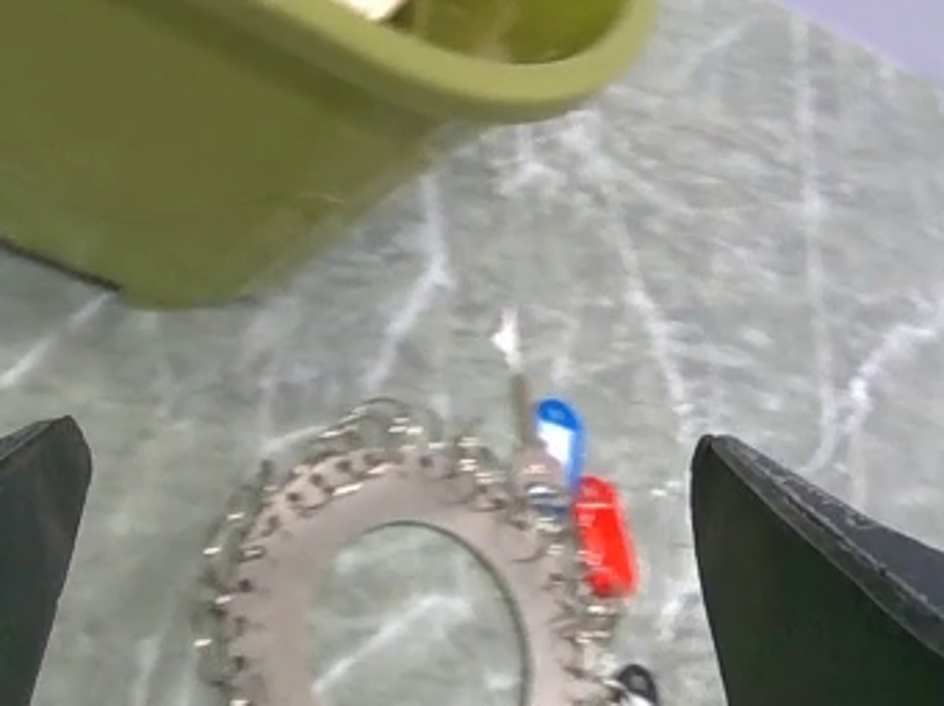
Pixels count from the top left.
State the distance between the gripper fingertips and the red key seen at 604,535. About 29 cm.
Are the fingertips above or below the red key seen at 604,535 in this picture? Above.
